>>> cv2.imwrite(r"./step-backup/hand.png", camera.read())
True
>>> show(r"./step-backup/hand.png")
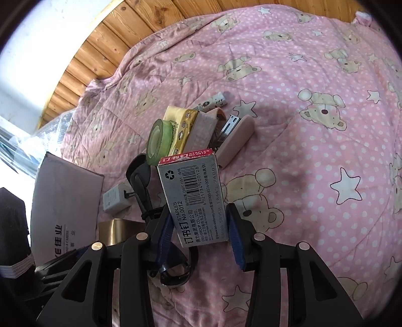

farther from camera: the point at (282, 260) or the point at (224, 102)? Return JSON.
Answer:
{"result": "point at (224, 102)"}
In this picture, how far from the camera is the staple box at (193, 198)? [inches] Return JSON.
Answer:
{"result_in": 3.9}
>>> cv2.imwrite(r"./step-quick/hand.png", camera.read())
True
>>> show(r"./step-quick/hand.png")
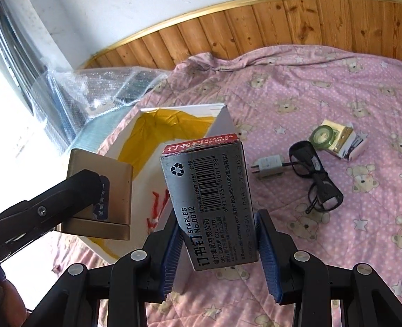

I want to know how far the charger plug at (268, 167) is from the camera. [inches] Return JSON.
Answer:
{"result_in": 14.6}
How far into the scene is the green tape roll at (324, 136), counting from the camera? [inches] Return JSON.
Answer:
{"result_in": 13.3}
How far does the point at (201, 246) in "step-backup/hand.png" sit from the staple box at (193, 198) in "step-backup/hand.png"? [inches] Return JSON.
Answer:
{"result_in": 2.3}
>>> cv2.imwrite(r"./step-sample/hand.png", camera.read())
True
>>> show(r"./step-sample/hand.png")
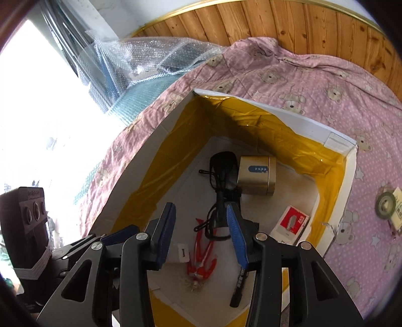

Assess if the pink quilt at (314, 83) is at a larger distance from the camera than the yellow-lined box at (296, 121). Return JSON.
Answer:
{"result": true}
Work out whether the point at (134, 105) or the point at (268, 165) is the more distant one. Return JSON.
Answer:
{"result": "point at (134, 105)"}
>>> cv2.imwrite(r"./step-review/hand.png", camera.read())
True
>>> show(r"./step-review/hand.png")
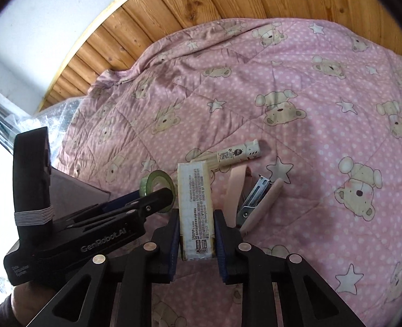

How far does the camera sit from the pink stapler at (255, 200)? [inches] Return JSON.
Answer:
{"result_in": 5.4}
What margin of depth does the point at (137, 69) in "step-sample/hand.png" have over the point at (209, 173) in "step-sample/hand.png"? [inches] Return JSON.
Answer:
{"result_in": 12.3}
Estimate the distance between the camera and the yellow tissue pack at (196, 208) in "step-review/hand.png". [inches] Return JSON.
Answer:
{"result_in": 3.9}
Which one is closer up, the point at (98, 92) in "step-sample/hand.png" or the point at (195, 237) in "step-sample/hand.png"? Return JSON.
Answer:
{"result": "point at (195, 237) in \"step-sample/hand.png\""}
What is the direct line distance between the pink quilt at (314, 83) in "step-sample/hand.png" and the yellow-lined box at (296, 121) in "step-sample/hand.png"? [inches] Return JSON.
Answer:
{"result_in": 10.3}
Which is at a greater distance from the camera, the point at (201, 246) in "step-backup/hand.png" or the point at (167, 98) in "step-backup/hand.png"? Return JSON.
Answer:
{"result": "point at (167, 98) in \"step-backup/hand.png\""}
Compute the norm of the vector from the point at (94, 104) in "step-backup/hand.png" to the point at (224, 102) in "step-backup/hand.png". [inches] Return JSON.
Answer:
{"result_in": 19.4}
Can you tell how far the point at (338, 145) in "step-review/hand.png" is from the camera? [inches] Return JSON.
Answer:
{"result_in": 5.2}
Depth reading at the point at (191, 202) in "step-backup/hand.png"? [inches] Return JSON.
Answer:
{"result_in": 3.9}
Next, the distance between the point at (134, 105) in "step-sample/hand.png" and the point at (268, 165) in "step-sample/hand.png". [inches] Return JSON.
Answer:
{"result_in": 21.2}
